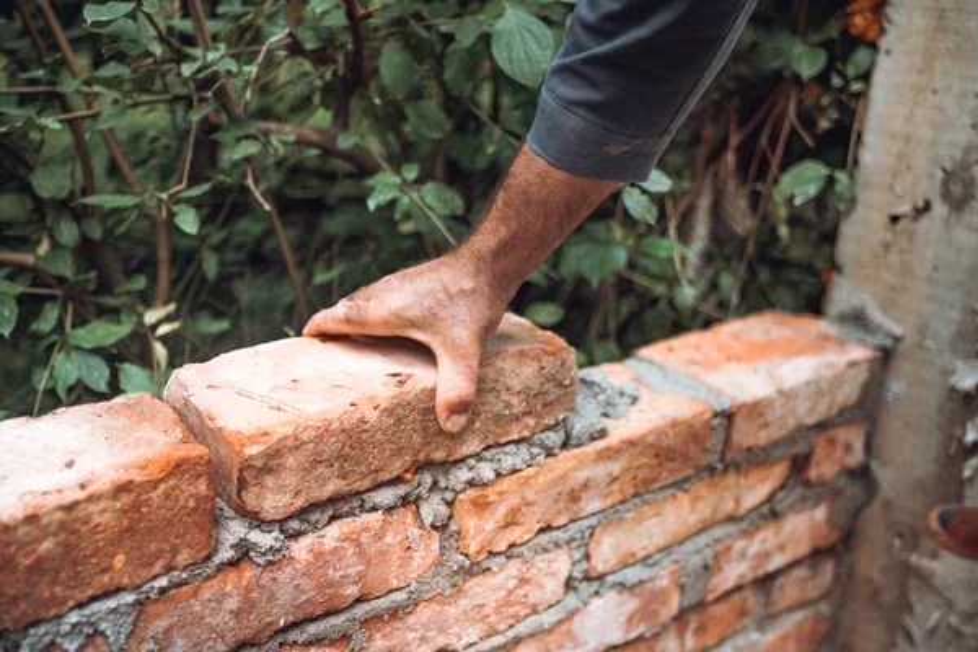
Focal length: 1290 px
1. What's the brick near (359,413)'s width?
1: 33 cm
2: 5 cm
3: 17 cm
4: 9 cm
4: 9 cm
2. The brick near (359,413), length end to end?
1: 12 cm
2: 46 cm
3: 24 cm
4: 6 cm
3: 24 cm
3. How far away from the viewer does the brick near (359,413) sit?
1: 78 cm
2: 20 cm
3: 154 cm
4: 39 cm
1: 78 cm
